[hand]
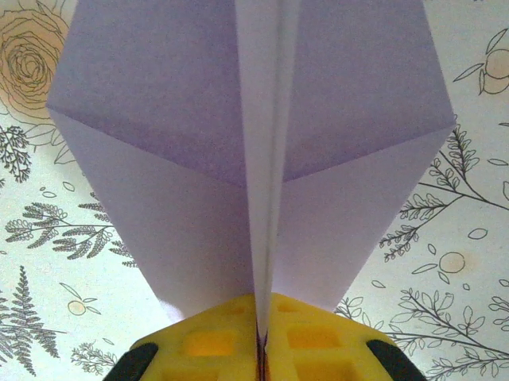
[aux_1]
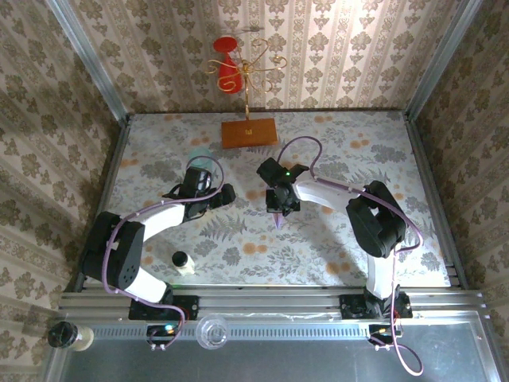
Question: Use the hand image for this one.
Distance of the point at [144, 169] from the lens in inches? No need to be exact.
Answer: 3 in

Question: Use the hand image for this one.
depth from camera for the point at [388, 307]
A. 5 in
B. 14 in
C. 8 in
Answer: A

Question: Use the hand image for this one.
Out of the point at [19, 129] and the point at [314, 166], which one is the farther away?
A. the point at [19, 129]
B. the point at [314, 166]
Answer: A

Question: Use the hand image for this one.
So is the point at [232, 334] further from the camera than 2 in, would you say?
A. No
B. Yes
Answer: B

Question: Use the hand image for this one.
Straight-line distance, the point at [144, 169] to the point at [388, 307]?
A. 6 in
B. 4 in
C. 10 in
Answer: B

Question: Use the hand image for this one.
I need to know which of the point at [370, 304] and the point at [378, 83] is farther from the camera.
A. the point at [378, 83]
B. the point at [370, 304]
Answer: B

